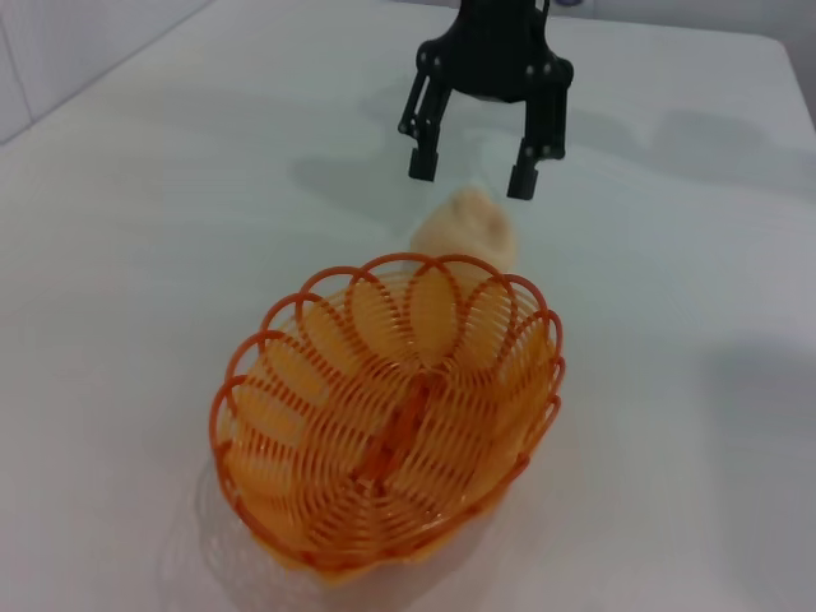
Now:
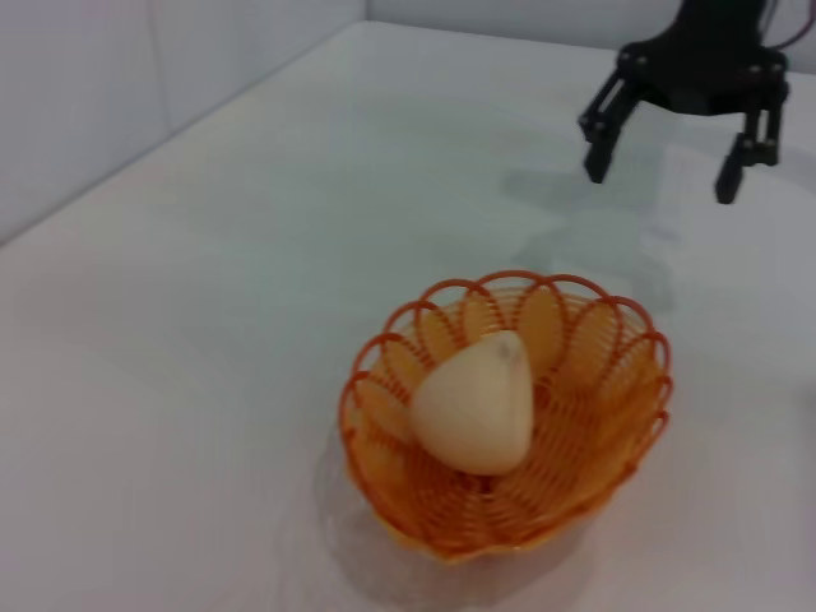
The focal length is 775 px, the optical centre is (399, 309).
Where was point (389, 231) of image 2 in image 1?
[276, 215]
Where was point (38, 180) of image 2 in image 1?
out of view
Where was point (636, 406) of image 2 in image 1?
[532, 389]
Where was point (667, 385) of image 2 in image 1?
[560, 367]
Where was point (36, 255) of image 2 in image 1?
out of view
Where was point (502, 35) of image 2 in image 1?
[393, 0]
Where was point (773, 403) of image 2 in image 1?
[671, 372]
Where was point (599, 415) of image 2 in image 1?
[497, 400]
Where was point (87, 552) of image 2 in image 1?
out of view
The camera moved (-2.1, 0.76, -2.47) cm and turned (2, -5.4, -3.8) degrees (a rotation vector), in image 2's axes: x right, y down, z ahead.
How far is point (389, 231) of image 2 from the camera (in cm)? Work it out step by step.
In image 1: (276, 215)
Lens distortion: small
Without the rotation = (276, 215) rotated by (-2, 5.4, 3.8) degrees = (356, 238)
Shift in x = 356 - 389 = -33 px
Pixels from centre = 356 - 399 = -43 px
Depth = (focal length * move right - pixels from centre * move ahead) / shift = (775 * (-2.1) - (-43) * (-2.47)) / (-33) = (-1627.5 - 106.21) / (-33) = -1733.71 / (-33) = 52.5 cm
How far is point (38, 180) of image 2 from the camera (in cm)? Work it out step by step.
In image 1: out of view, so can't triangulate
Depth ~ 52.6 cm
